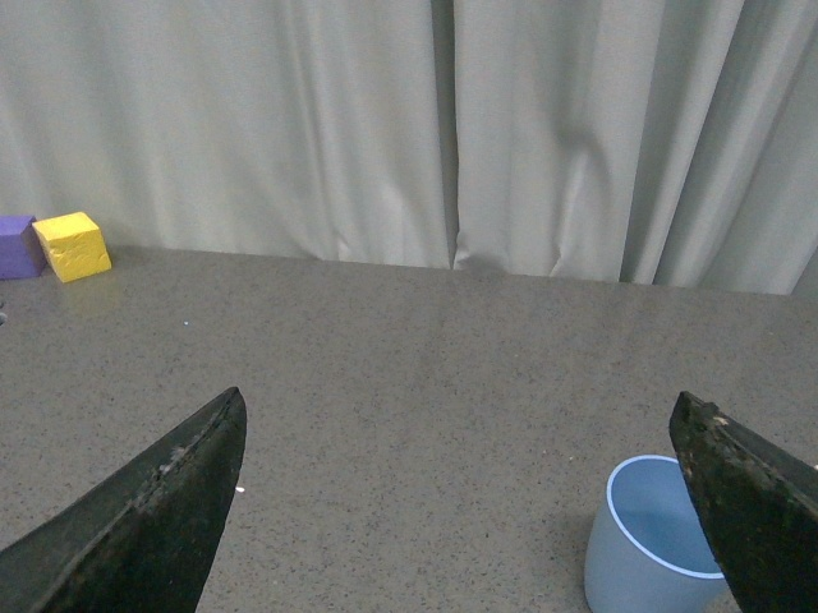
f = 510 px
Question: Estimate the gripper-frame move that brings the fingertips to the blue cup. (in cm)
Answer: 11.2 cm right / 17.0 cm down / 8.2 cm forward

